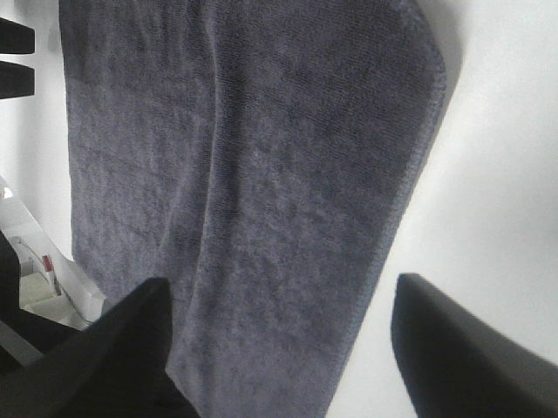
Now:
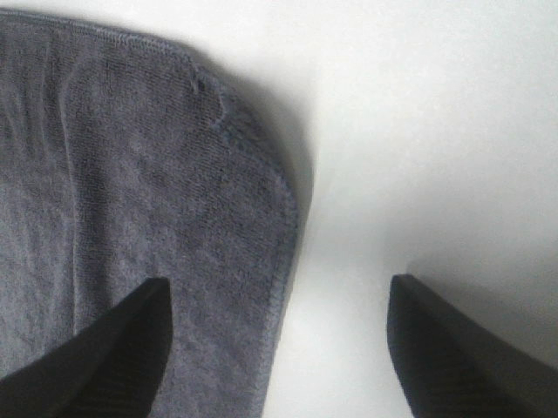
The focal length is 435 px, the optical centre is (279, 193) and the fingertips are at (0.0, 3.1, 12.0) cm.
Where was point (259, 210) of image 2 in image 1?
[404, 95]
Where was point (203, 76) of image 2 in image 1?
out of view
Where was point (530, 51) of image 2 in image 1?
out of view
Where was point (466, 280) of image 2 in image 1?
out of view
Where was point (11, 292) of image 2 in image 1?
[128, 192]
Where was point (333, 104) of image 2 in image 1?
out of view
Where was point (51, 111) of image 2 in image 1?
[193, 22]
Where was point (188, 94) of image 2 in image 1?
out of view
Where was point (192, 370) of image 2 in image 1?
[317, 239]
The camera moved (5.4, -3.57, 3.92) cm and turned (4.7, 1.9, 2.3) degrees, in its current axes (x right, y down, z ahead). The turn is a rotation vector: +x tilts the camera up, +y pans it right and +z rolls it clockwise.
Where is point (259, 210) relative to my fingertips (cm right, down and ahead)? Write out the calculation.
Same point in image 1: (404, 95)
Lens distortion: small
Corrected for the turn = (404, 95) rotated by (-4.7, -1.9, -2.3) degrees = (384, 128)
Disparity in x = 384 - 259 = 125 px
Pixels from centre = 384 - 279 = 105 px
Depth = (focal length * move right - pixels from centre * move ahead) / disparity = (435 * 5.4 - 105 * 3.92) / 125 = (2349 - 411.6) / 125 = 1937.4 / 125 = 15.5 cm
Right of the camera = (x - centre x) * depth / focal length = (259 - 279) * 15.5 / 435 = -0.7 cm
Down from the camera = (y - centre y) * depth / focal length = (210 - 193) * 15.5 / 435 = 0.6 cm
Offset = (right, down, depth) - fingertips = (-0.7, 0.6, 15.5) - (0.0, 3.1, 12.0) = (-0.7, -2.5, 3.5) cm
Between the fingers? no
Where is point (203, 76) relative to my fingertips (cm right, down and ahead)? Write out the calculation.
Same point in image 1: out of view, so can't triangulate
Estimated depth ≈ 16.0 cm
Right of the camera = (x - centre x) * depth / focal length = (203 - 279) * 16.0 / 435 = -2.8 cm
Down from the camera = (y - centre y) * depth / focal length = (76 - 193) * 16.0 / 435 = -4.3 cm
Offset = (right, down, depth) - fingertips = (-2.8, -4.3, 16.0) - (0.0, 3.1, 12.0) = (-2.8, -7.4, 4.0) cm
Between the fingers? no
